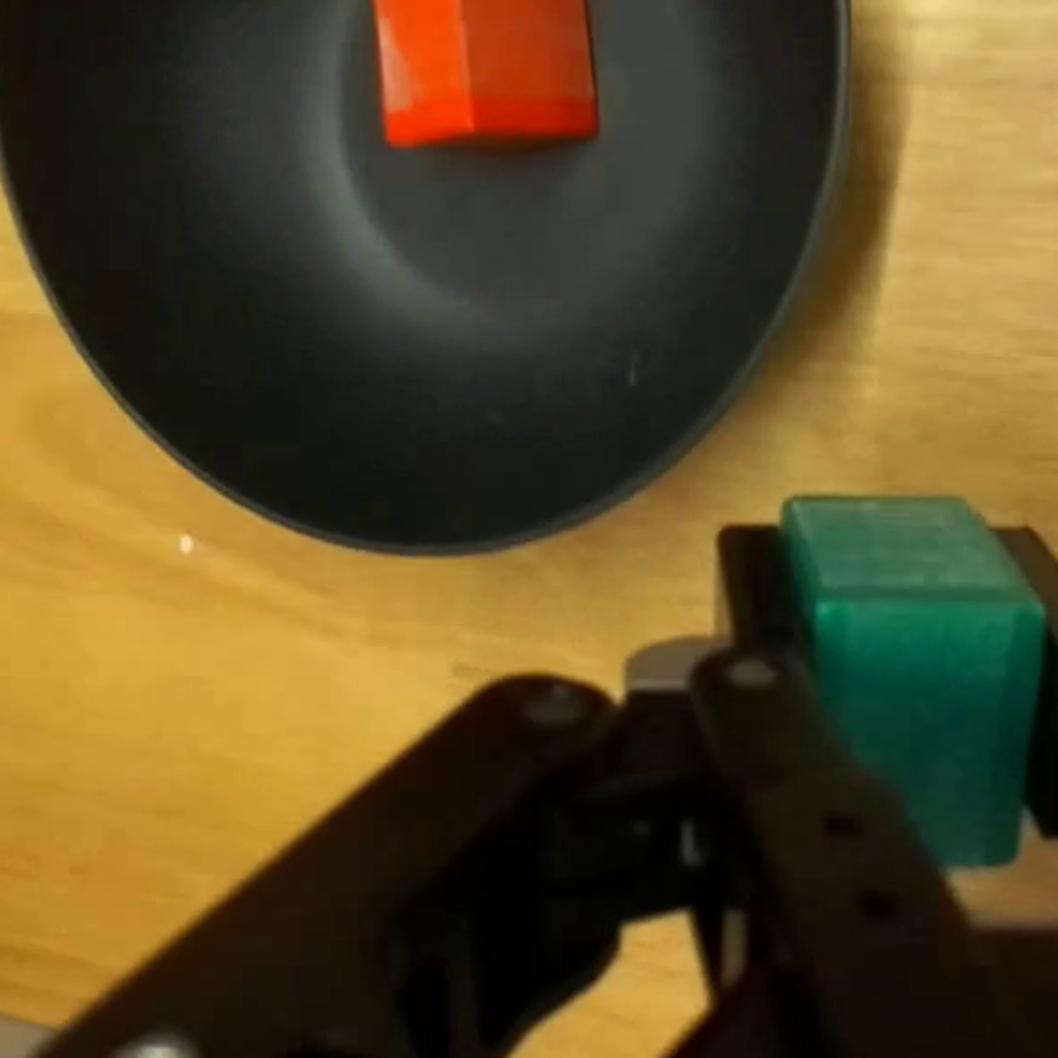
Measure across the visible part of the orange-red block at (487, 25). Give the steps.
Physical span ≈ 4.4 cm
Edge pixels: (378, 34), (588, 17)
Span in the image = √((588 - 378)² + (34 - 17)²) = 211 px
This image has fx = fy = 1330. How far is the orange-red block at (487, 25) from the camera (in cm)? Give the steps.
Depth = focal length × physical span / span in the image = 1330 × 4.4 / 211 = 27.7 cm
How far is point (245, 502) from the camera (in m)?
0.258
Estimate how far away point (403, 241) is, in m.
0.303
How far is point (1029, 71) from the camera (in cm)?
25.8
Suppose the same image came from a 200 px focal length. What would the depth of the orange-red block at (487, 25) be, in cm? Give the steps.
Depth = focal length × physical span / span in the image = 200 × 4.4 / 211 = 4.2 cm
